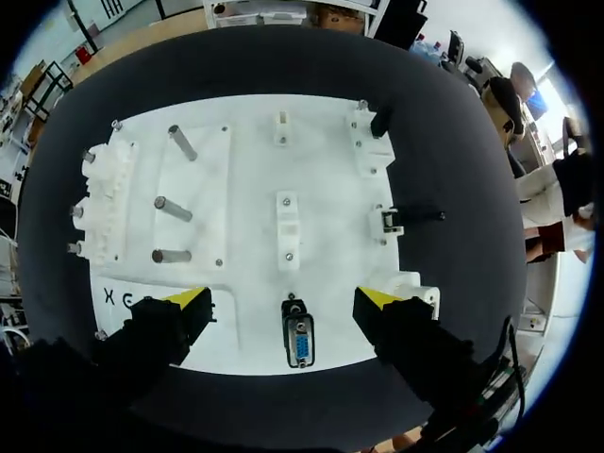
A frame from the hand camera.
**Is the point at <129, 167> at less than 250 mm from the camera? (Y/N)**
Y

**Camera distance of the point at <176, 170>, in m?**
0.142 m

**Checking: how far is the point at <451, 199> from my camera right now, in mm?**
180 mm

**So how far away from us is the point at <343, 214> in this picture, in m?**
0.154 m

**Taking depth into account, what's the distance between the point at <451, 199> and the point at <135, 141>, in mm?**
358 mm

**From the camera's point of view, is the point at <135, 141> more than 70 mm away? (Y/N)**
Y

